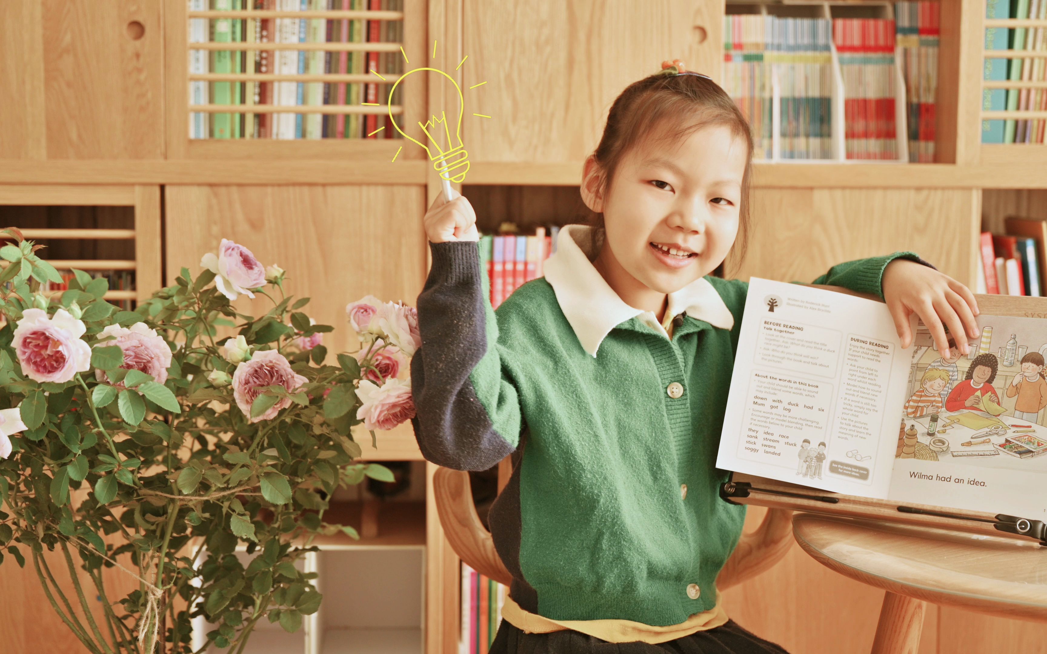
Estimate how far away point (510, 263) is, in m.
1.70
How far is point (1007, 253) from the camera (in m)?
1.73
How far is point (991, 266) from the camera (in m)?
1.72
